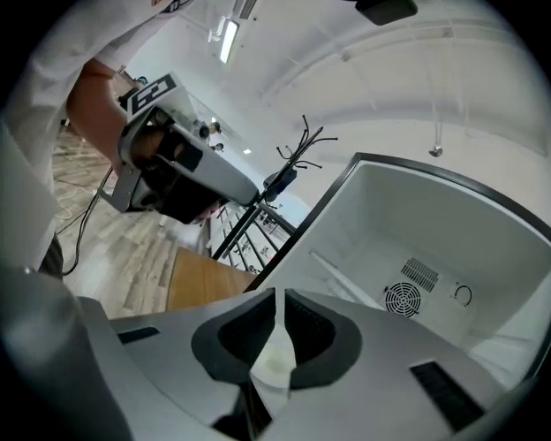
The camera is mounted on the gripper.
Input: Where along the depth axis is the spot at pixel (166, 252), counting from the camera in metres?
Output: 1.194
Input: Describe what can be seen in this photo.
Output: A wide-angle view from a gripper shows its dark jaws holding a pale, pointed object in front of a white box-like compartment with a round vent inside. On the left, a person in a white shirt holds a handheld device with a black-and-white marker on it. Behind them are a wood-look floor, a black coat stand and a white ceiling with lights.
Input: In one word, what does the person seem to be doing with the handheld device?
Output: Gripping
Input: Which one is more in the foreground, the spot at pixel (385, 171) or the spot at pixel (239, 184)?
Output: spot at pixel (239, 184)
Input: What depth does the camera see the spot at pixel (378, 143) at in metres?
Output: 2.637
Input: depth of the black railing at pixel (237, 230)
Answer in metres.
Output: 0.847
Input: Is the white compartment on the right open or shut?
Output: The white compartment is open, with its inside in view.
